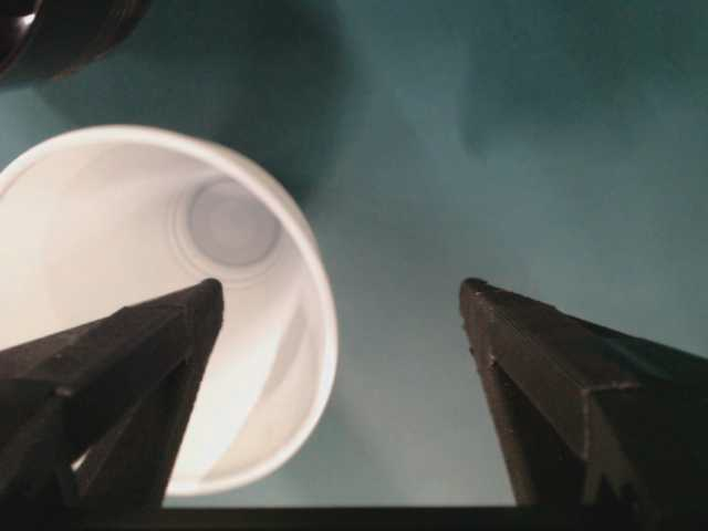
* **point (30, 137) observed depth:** 20.4 centimetres
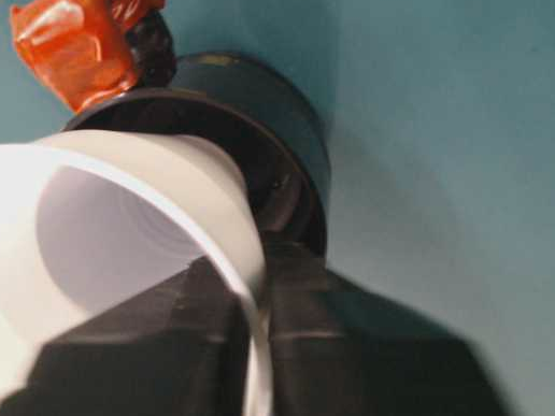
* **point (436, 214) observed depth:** 22.1 centimetres
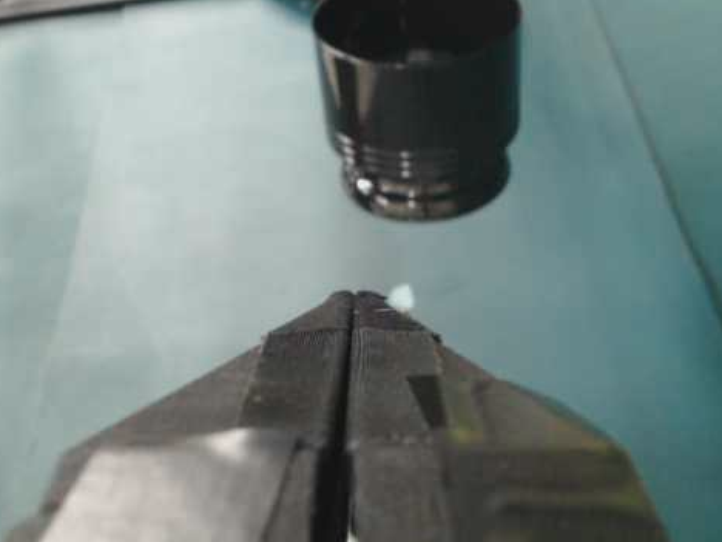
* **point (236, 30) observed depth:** 73.0 centimetres
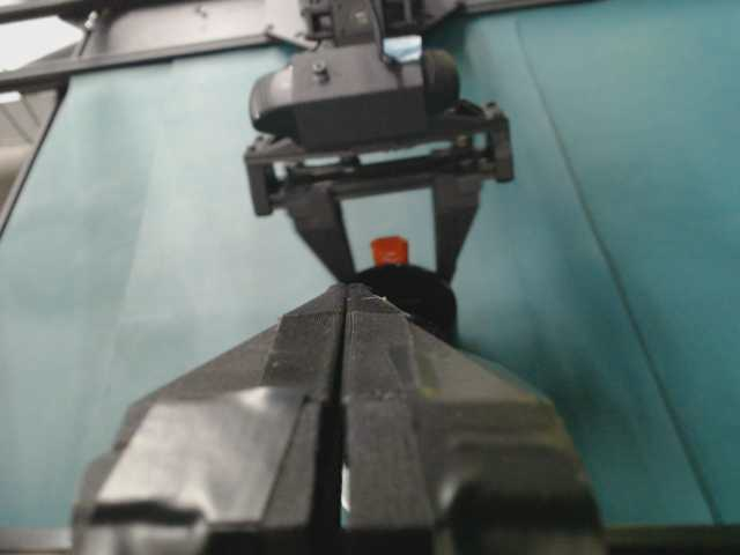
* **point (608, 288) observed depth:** 47.0 centimetres
